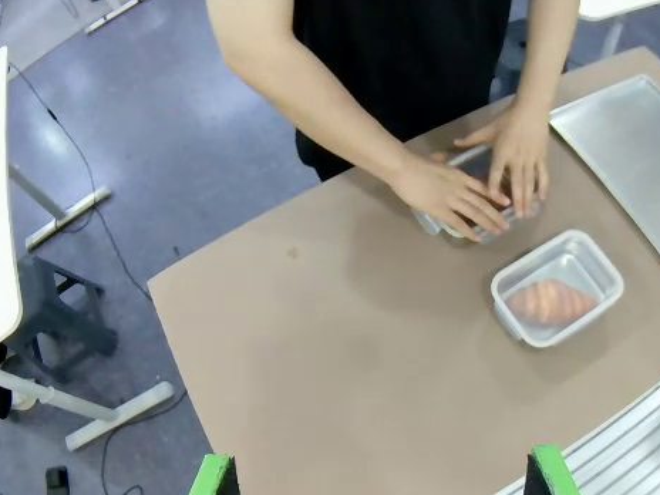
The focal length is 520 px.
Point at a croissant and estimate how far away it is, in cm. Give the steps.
Location: (546, 302)
Opposite edges: (552, 279), (552, 325)
Size in the image = 325 - 279 = 46 px
Actual size ~ 7.3 cm
Distance = focal length * actual size / size in the image = 520 * 7.3 / 46 = 82.5 cm
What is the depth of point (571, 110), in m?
0.920
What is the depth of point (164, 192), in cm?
202.6
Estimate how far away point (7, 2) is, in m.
2.888
